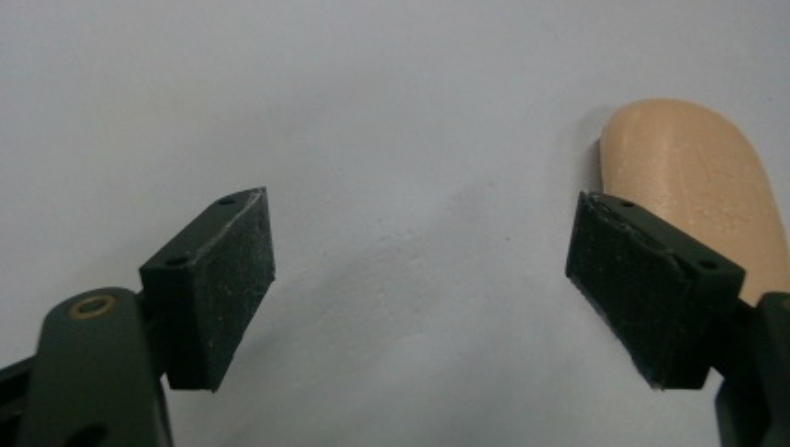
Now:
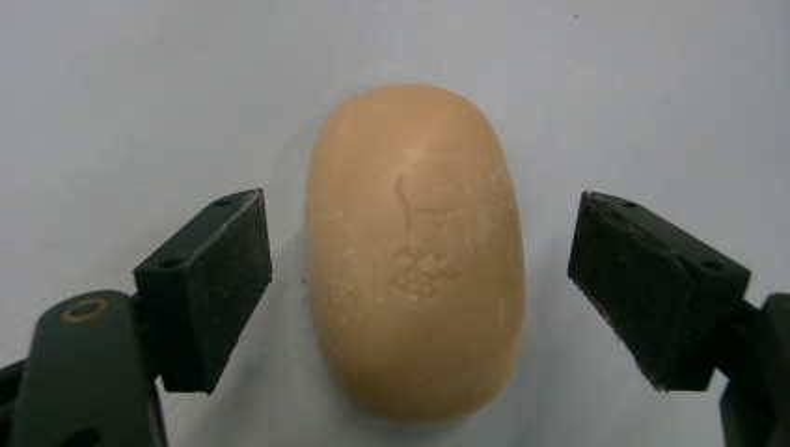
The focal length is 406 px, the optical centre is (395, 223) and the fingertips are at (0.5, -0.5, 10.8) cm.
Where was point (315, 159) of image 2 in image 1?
[606, 146]
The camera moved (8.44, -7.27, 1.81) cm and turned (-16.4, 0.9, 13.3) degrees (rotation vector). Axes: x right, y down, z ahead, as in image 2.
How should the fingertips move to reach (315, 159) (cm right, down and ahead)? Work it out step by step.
In image 1: (606, 146)
Lens distortion: small
Without the rotation = (606, 146) rotated by (16.4, -0.9, -13.3) degrees = (583, -37)
Shift in x = 583 − 315 = 268 px
Pixels from centre = 583 − 395 = 188 px
Depth = (focal length × move right − pixels from centre × move ahead) ÷ shift = (406 × 8.44 − 188 × 1.81) ÷ 268 = (3426.64 − 340.28) ÷ 268 = 3086.36 ÷ 268 = 11.5 cm
Right of the camera = (x − centre x) × depth ÷ focal length = (315 − 395) × 11.5 ÷ 406 = -2.3 cm
Down from the camera = (y − centre y) × depth ÷ focal length = (159 − 223) × 11.5 ÷ 406 = -1.8 cm
Offset = (right, down, depth) − fingertips = (-2.3, -1.8, 11.5) − (0.5, -0.5, 10.8) = (-2.8, -1.3, 0.7) cm
If I closed now, would that point be between the fingertips? maybe
